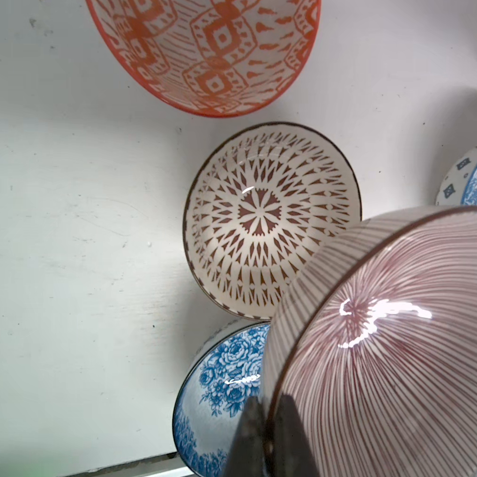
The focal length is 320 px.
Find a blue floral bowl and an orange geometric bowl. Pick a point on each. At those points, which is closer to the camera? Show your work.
Blue floral bowl: pixel (220, 383), depth ≈ 25.1 cm
Orange geometric bowl: pixel (208, 22), depth ≈ 20.0 cm
Compare the depths: 20.0 < 25.1
Closer to the camera: orange geometric bowl
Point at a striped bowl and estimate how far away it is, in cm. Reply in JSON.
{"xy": [407, 341], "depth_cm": 15.4}
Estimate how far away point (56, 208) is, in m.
0.200
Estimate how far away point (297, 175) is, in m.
0.223
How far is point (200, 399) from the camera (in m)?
0.238
